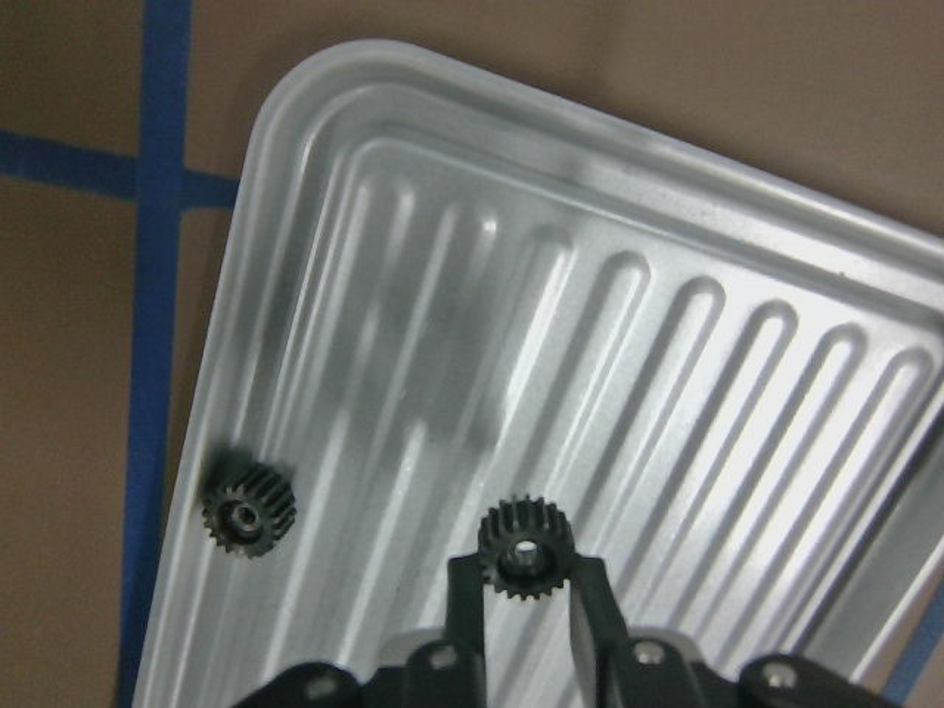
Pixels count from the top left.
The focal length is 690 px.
Input: Does the small black bearing gear at (525,537) measure less than 5 cm from side to side? Answer yes or no.
Output: Yes
